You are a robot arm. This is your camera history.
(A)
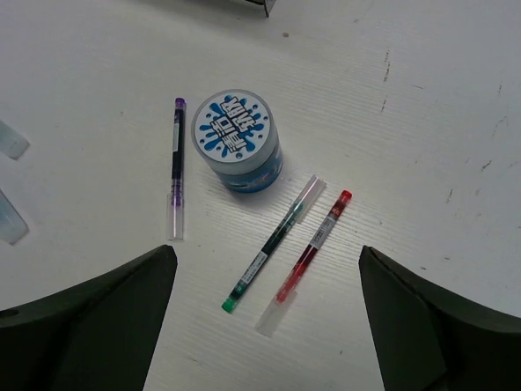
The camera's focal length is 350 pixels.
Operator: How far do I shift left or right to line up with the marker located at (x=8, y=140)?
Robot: Left by 0.280 m.
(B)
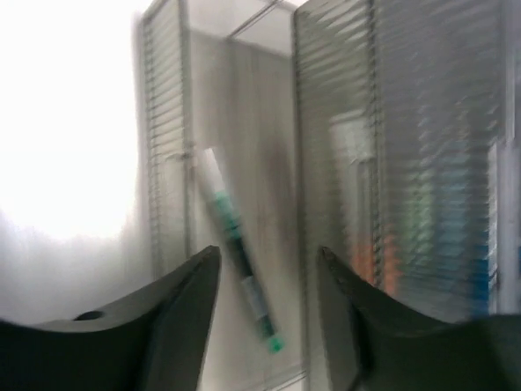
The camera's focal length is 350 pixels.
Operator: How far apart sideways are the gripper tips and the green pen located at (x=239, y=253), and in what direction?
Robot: Left by 0.022 m.
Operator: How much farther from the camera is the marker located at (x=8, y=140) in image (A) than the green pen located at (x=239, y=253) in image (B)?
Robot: 0.124 m.
